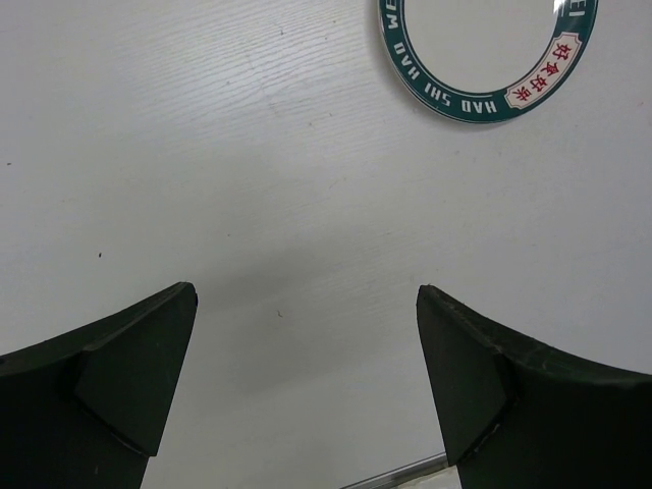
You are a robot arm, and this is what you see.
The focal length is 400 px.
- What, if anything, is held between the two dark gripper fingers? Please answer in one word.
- Nothing
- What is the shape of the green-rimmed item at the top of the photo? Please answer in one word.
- Round
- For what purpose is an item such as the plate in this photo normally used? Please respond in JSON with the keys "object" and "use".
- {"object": "plate", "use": "serving or holding food"}
- Seen from the camera, which is farther off, the point at x=448, y=321 or the lettered plate @ x=449, y=102?
- The lettered plate @ x=449, y=102.
- Measure how far the lettered plate @ x=449, y=102 and the point at x=275, y=62 are from each other. (in cm) Round it.
- 14 cm.
- Where along the depth axis is the point at x=184, y=37, counting from the camera? (in cm) Round it.
- 31 cm.
